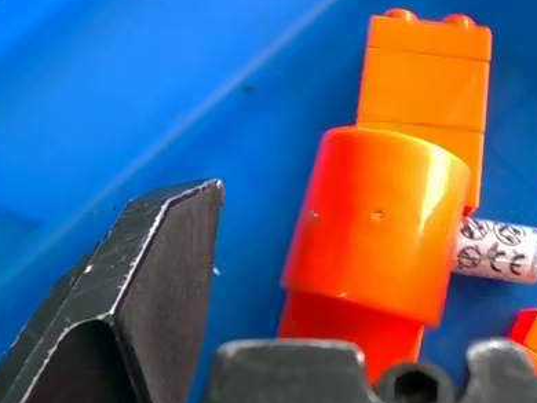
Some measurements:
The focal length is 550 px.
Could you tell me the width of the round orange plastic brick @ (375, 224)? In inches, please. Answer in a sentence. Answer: To fit around the round orange plastic brick @ (375, 224), the fingers should spread 1.1 inches.
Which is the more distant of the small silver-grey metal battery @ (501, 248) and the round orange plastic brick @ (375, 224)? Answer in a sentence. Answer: For the small silver-grey metal battery @ (501, 248) versus the round orange plastic brick @ (375, 224), the deeper object is the small silver-grey metal battery.
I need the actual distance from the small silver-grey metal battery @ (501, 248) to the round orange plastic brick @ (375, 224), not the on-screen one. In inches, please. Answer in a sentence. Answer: The 3D distance between the small silver-grey metal battery @ (501, 248) and the round orange plastic brick @ (375, 224) comes to 1.7 inches.
